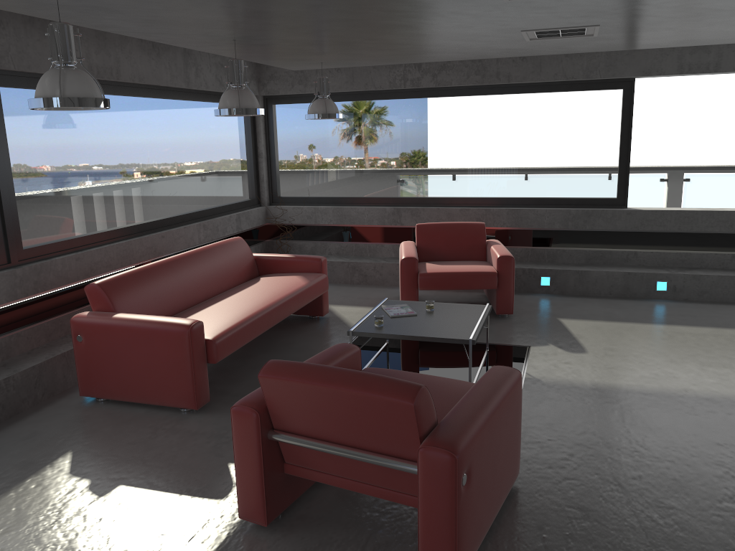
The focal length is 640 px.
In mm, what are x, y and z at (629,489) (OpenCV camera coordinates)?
(1415, 1156, 3433)

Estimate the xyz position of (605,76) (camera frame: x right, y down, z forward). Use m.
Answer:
(2.71, -2.27, 7.24)

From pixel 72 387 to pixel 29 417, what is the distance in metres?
0.57

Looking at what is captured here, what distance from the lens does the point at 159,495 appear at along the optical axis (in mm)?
3501

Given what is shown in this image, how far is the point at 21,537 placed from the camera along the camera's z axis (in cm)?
316

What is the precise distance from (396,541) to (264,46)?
4.01 metres

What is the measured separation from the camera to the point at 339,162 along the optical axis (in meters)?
8.62

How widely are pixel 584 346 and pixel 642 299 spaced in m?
1.93

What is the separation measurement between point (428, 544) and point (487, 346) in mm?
3123

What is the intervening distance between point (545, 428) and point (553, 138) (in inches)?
181

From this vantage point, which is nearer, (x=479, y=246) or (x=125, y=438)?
(x=125, y=438)

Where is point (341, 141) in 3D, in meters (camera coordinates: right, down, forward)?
(-0.35, -1.80, 8.56)

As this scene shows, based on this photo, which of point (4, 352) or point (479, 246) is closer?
point (4, 352)

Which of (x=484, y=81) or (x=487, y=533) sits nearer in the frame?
(x=487, y=533)

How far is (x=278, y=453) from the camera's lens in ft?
10.4

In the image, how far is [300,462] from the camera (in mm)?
3138

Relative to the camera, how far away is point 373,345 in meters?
5.90

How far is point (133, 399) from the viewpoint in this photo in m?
4.63

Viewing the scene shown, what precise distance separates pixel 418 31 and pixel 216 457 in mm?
3282

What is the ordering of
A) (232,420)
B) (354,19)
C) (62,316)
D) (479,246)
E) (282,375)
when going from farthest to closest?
(479,246)
(62,316)
(354,19)
(232,420)
(282,375)

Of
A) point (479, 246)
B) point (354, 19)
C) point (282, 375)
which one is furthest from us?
point (479, 246)

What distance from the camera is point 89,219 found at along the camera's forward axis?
5.85m

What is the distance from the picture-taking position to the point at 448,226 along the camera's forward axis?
731cm
